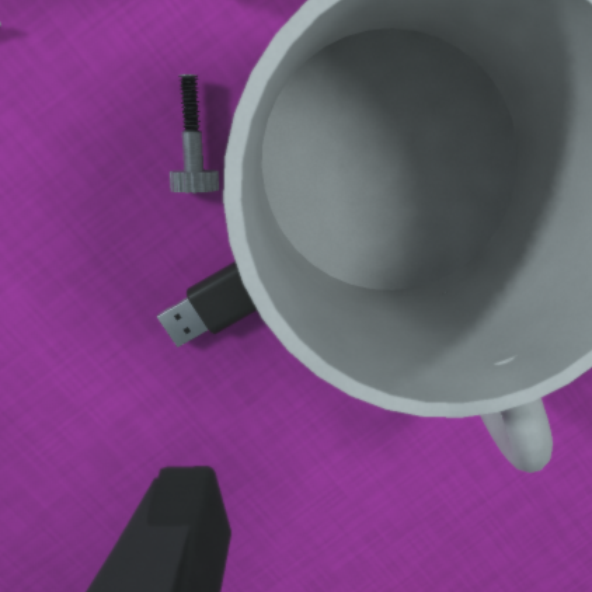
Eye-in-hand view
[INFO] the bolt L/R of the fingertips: left
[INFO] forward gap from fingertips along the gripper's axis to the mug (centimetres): 14.0
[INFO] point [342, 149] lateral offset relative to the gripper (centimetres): left: 2.4
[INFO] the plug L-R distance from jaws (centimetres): left: 6.7
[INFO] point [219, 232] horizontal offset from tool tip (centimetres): left: 6.4
